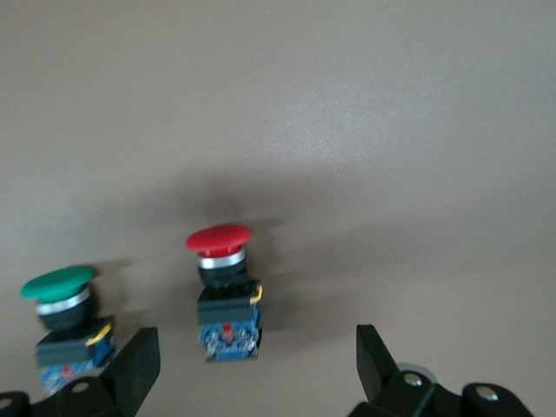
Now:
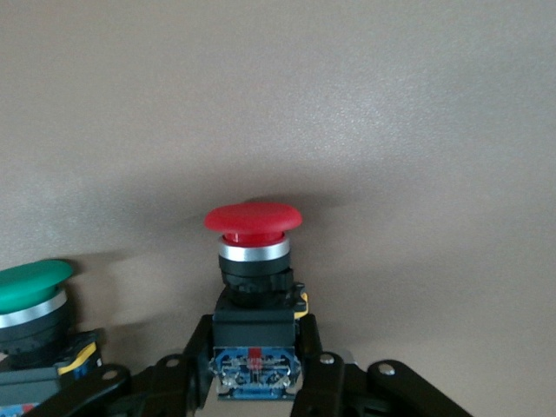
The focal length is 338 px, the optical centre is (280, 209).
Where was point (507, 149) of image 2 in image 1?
[398, 184]
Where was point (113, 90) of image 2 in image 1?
[119, 145]
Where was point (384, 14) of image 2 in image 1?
[309, 91]
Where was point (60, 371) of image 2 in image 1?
[86, 344]
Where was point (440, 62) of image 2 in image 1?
[349, 125]
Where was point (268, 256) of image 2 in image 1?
[229, 263]
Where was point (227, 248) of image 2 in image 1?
[201, 261]
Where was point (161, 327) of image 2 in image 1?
[157, 312]
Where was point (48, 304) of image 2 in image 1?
[77, 297]
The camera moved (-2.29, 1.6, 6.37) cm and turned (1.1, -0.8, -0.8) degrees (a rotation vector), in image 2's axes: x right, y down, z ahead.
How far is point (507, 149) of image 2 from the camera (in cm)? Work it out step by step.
Same point in image 1: (398, 184)
Lens distortion: small
Without the rotation = (398, 184) rotated by (-1.1, 0.8, 0.8) degrees = (403, 192)
Shift in x = 403 - 507 = -104 px
Pixels from centre = 403 - 280 = 123 px
Depth = (focal length * move right - pixels from centre * move ahead) / shift = (338 * (-2.29) - 123 * 6.37) / (-104) = (-774.02 - 783.51) / (-104) = -1557.53 / (-104) = 15.0 cm
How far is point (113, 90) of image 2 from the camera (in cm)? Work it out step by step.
Same point in image 1: (119, 145)
Lens distortion: small
Without the rotation = (119, 145) rotated by (-1.1, 0.8, 0.8) degrees = (126, 150)
Shift in y = 150 - 90 = 60 px
Pixels from centre = 150 - 209 = -59 px
Depth = (focal length * move down - pixels from centre * move ahead) / shift = (338 * 1.6 - (-59) * 6.37) / 60 = (540.8 - (-375.83)) / 60 = 916.63 / 60 = 15.3 cm
